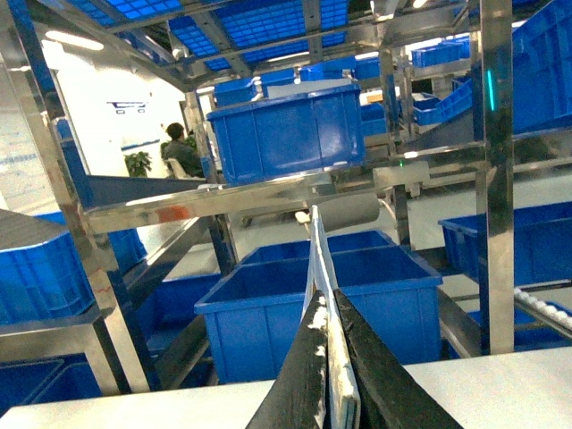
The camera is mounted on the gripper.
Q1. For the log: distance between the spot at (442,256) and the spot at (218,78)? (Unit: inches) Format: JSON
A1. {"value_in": 39.7}

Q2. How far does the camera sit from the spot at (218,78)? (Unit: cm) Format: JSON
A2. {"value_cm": 116.6}

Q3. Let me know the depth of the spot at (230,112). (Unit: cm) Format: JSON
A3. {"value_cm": 79.3}

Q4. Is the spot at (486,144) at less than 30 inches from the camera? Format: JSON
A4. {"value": true}

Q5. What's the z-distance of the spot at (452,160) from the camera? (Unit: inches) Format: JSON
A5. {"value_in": 20.3}

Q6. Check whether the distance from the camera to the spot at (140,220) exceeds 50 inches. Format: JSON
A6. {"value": false}

